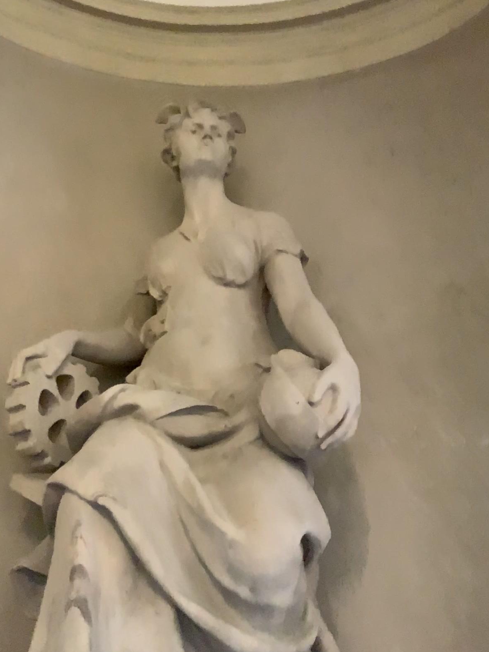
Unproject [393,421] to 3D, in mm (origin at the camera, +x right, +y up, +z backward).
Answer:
(730, -465, -3266)

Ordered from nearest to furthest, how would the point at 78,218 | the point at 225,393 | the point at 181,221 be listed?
the point at 225,393 < the point at 181,221 < the point at 78,218

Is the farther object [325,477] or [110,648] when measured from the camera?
[325,477]

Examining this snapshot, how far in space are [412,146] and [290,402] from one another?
201 cm

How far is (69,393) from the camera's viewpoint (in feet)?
9.51

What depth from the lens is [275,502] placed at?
7.25ft

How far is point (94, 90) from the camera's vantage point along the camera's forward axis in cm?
403

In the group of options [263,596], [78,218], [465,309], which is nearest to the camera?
[263,596]

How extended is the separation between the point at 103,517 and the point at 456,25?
322cm

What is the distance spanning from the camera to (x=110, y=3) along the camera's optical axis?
4112 mm

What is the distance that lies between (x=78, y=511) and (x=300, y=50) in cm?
326

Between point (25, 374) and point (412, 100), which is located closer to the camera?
point (25, 374)

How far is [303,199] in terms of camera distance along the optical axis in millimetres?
3828

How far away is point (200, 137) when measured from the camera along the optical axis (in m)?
3.22

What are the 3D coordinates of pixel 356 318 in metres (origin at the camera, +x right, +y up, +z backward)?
(0.59, 0.04, -3.52)

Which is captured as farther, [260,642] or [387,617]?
[387,617]

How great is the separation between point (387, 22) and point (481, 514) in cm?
284

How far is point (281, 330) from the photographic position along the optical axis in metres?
3.30

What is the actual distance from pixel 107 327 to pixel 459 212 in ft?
6.29

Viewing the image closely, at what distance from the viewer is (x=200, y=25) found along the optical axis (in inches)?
167

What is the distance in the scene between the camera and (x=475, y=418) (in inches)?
120

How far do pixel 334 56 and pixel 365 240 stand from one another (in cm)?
128

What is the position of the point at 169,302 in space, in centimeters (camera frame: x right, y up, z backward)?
(-35, 11, -305)
